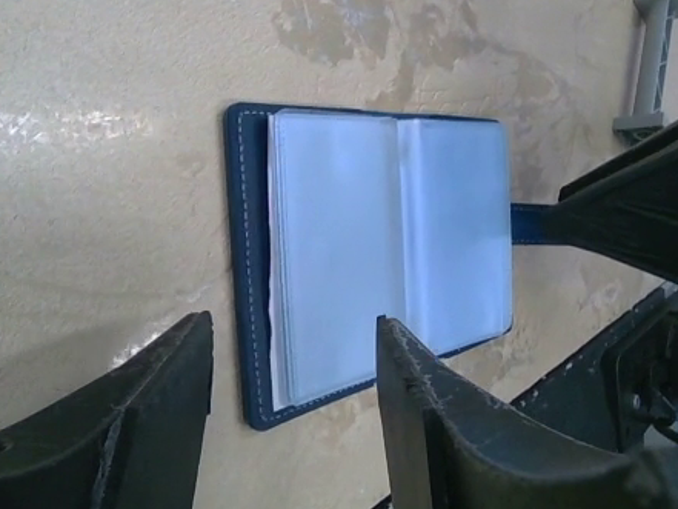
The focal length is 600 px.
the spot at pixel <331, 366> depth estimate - 8.2 inches.
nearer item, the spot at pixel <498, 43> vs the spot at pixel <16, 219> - The spot at pixel <16, 219>.
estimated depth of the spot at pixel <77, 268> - 6.0 inches.
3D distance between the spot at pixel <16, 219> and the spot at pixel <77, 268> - 0.8 inches.
